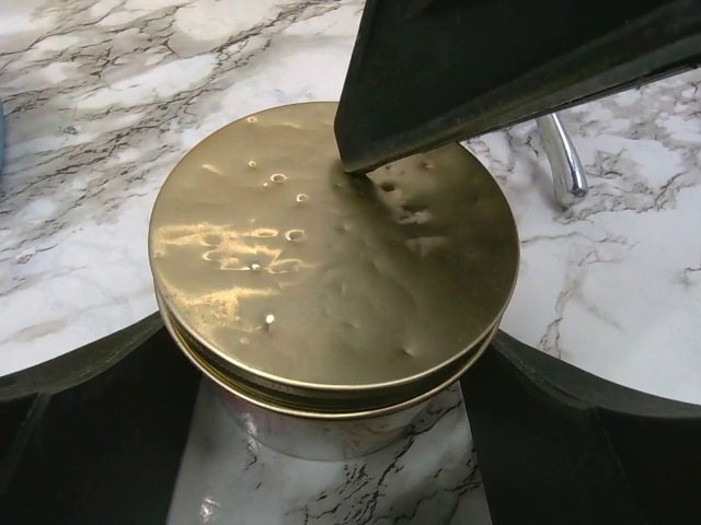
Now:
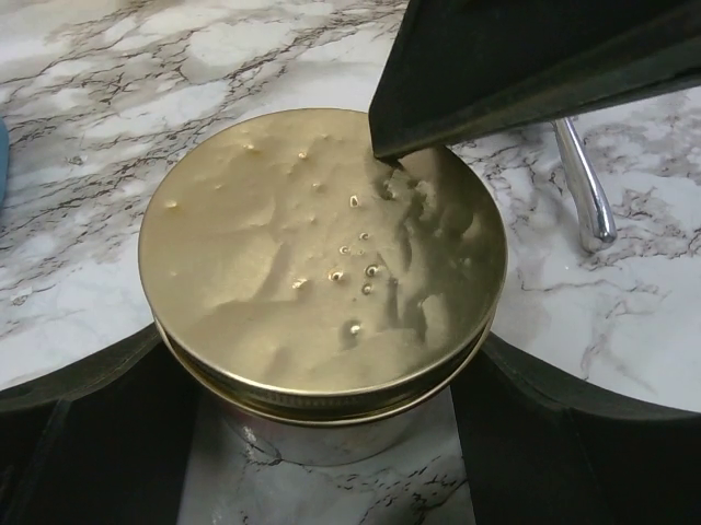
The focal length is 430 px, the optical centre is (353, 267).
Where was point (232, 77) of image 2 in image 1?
[219, 50]
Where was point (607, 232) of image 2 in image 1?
[579, 189]
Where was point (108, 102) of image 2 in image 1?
[99, 75]
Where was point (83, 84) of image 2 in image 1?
[73, 58]
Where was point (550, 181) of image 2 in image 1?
[526, 144]
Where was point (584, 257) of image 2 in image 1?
[558, 212]
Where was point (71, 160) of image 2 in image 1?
[65, 129]
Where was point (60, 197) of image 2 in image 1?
[57, 164]
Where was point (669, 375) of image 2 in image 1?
[636, 315]
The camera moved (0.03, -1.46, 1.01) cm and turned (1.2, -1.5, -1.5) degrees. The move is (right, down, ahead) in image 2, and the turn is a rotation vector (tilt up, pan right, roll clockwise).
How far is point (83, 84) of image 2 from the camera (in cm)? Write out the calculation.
Same point in image 1: (73, 58)
Lens distortion: small
Without the rotation = (73, 58) rotated by (-1.2, 1.5, 1.5) degrees = (97, 65)
Shift in y = 65 - 84 = -19 px
Pixels from centre = 65 - 267 = -202 px
Depth = (focal length * move down - pixels from centre * move ahead) / shift = (430 * (-1.46) - (-202) * 1.01) / (-19) = (-627.8 - (-204.02)) / (-19) = -423.78 / (-19) = 22.3 cm
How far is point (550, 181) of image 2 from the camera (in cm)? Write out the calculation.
Same point in image 1: (526, 144)
Lens distortion: small
Without the rotation = (526, 144) rotated by (-1.2, 1.5, 1.5) degrees = (541, 157)
Shift in y = 157 - 181 = -24 px
Pixels from centre = 157 - 267 = -110 px
Depth = (focal length * move down - pixels from centre * move ahead) / shift = (430 * (-1.46) - (-110) * 1.01) / (-24) = (-627.8 - (-111.1)) / (-24) = -516.7 / (-24) = 21.5 cm
